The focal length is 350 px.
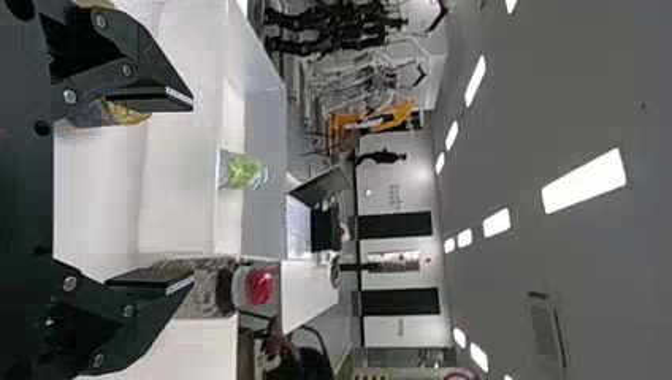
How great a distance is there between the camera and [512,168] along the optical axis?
4.10m

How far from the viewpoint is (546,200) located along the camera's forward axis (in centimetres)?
336.8

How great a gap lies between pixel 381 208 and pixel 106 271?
22.172 ft

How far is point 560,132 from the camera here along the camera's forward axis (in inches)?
122.22

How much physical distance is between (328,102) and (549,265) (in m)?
3.73

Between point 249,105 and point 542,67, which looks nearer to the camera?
point 249,105

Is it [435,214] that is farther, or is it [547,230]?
[435,214]

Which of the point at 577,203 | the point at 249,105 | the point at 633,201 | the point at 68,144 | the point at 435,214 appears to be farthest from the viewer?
the point at 435,214

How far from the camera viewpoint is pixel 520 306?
4015 mm

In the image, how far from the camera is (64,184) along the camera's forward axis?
0.29 metres

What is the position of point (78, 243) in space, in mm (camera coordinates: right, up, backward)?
(-228, -47, -296)

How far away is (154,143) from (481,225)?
17.744ft

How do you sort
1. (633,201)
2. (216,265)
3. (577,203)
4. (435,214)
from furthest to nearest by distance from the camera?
1. (435,214)
2. (577,203)
3. (633,201)
4. (216,265)

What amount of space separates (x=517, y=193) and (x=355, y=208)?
11.653 feet

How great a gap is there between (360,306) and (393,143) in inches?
133.80

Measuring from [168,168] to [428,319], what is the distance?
23.286ft

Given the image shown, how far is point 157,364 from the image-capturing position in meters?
0.38

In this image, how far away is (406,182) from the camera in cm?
697.9

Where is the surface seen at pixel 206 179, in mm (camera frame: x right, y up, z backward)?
(-144, 10, -369)

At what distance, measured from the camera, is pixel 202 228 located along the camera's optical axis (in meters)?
0.36

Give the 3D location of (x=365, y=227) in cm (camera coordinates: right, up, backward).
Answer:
(50.2, -78.8, -703.2)

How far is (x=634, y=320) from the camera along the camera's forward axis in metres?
2.33

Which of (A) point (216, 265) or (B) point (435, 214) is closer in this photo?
(A) point (216, 265)
